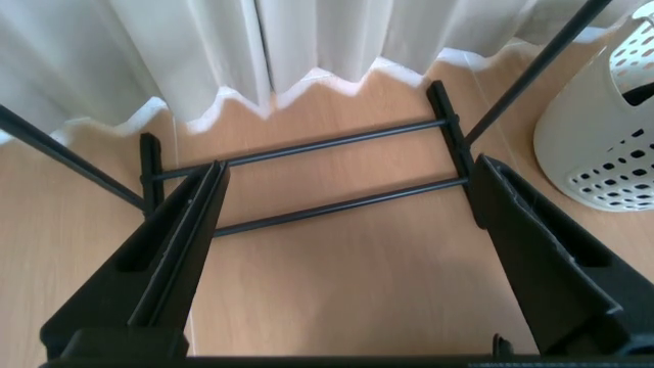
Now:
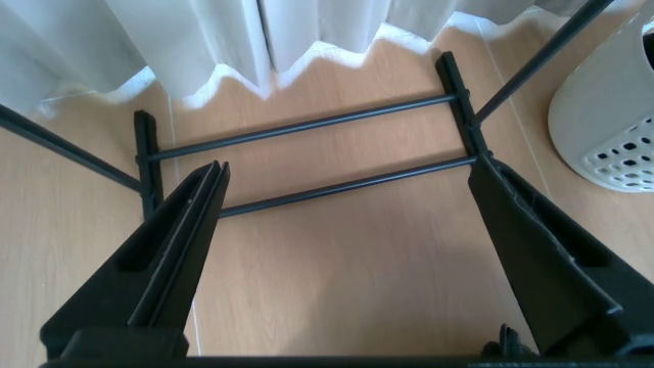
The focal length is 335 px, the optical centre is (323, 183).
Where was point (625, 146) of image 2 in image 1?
[605, 166]
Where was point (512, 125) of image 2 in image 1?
[500, 148]
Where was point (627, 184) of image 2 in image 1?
[611, 203]
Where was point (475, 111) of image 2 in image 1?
[465, 135]
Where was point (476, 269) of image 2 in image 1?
[471, 286]
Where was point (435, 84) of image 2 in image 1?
[427, 110]
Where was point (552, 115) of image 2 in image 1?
[537, 138]
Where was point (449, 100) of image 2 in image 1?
[440, 125]
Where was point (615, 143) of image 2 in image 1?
[595, 164]
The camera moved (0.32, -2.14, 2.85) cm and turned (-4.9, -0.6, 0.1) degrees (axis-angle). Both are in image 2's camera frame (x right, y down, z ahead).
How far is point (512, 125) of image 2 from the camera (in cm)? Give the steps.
In image 1: (500, 148)
Lens distortion: small
Corrected for the turn = (500, 148) rotated by (4.9, 0.6, -0.1) degrees = (507, 118)
Parallax in y = 118 − 125 = -7 px, too small to triangulate
Depth ≈ 80.8 cm
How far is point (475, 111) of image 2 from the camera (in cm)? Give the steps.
In image 1: (465, 135)
Lens distortion: small
Corrected for the turn = (465, 135) rotated by (4.9, 0.6, -0.1) degrees = (471, 105)
Parallax in y = 105 − 111 = -6 px, too small to triangulate
Depth ≈ 81.6 cm
